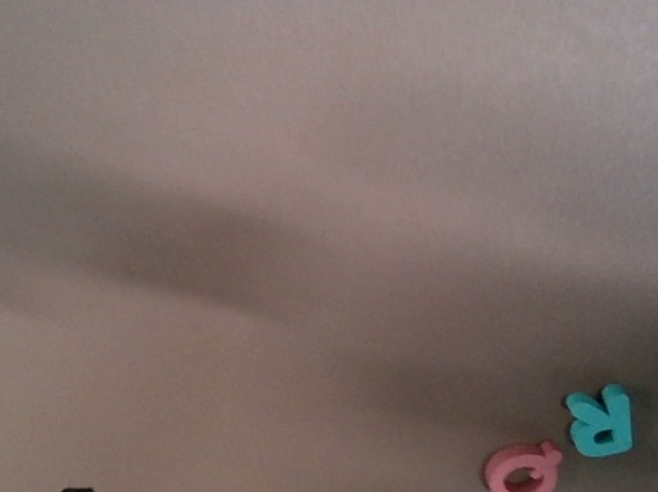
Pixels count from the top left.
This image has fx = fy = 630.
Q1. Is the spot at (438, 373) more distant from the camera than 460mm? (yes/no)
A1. No.

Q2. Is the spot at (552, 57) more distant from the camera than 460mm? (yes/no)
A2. No.

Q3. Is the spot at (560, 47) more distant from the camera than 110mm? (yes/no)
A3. Yes.

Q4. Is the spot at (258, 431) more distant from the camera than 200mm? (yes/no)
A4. Yes.

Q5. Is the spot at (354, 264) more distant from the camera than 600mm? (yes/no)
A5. No.

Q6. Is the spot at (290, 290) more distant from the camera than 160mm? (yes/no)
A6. Yes.

